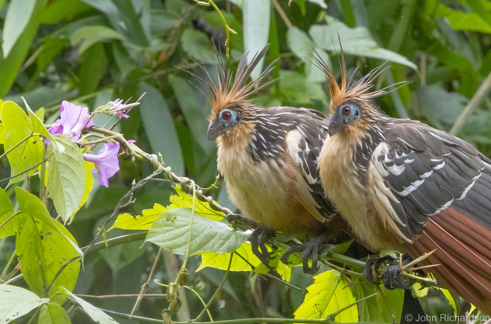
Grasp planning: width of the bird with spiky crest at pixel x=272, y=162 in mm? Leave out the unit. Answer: 171
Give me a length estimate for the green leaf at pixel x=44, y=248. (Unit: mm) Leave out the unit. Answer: 144
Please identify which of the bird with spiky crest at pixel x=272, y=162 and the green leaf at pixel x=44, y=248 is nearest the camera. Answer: green leaf
